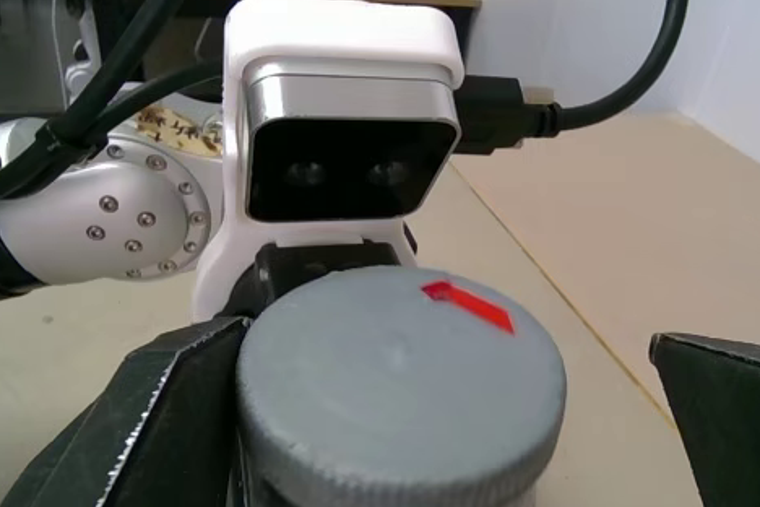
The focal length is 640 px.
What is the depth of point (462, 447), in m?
0.078
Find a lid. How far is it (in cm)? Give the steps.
Location: (401, 390)
Opposite edges: (239, 398), (564, 398)
Apparent size = 564 − 239 = 325 px
Real size ≈ 4.4 cm
Distance = focal length × real size ÷ apparent size = 640 × 4.4 ÷ 325 = 8.7 cm
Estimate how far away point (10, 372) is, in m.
0.357
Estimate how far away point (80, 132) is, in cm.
15.0
